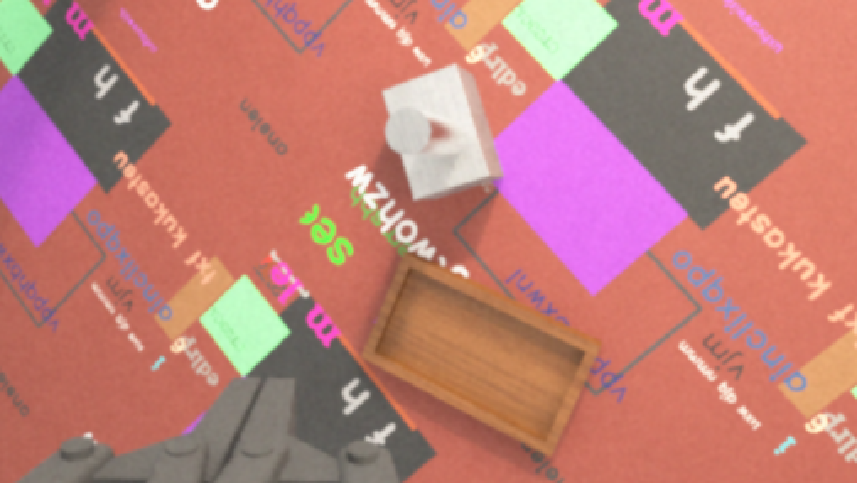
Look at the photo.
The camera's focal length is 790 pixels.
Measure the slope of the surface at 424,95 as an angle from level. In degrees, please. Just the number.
0
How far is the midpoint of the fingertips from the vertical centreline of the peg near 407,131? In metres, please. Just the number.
0.085
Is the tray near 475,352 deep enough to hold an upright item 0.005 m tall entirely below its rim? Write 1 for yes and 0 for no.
1
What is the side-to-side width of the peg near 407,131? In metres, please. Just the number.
0.023
